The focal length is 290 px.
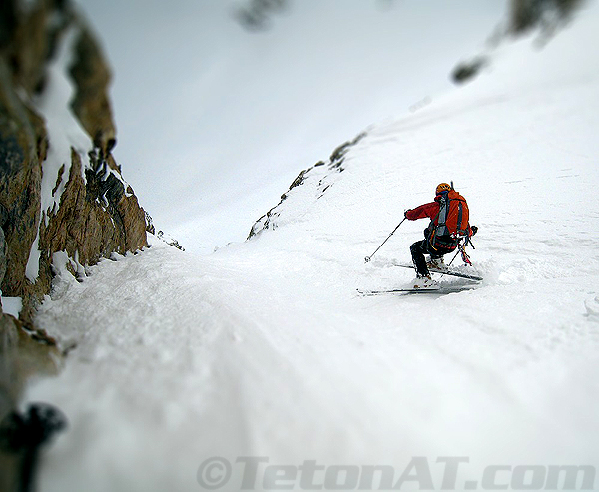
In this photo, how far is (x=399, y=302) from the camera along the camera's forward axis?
193 inches

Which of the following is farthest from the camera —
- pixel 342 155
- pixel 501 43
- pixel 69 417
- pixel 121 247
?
pixel 342 155

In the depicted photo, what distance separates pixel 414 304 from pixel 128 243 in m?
8.11

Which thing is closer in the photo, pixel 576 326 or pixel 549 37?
pixel 576 326

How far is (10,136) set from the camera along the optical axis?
2.23 meters

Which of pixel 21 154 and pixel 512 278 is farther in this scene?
pixel 512 278

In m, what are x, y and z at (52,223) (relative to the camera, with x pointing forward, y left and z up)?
(4.94, 4.24, 0.39)

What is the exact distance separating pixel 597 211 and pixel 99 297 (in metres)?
13.2

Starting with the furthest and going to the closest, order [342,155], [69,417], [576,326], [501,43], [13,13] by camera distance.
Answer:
[342,155]
[501,43]
[576,326]
[69,417]
[13,13]

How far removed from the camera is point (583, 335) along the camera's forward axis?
304cm

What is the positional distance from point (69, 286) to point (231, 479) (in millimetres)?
4675

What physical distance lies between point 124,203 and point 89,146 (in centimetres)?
711

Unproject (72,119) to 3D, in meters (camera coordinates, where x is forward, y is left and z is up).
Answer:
(2.20, 1.74, 0.97)

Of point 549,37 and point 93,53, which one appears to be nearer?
point 93,53

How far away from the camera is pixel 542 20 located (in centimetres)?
360

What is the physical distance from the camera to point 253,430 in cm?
185

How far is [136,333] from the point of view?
9.71 ft

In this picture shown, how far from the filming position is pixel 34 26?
5.02 feet

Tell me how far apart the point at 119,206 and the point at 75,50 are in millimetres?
7674

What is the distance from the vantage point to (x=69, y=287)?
187 inches

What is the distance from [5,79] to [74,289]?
4.08 m

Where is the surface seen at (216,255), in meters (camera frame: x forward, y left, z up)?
(16.94, 4.90, -0.59)

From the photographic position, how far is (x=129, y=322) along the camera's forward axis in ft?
10.8
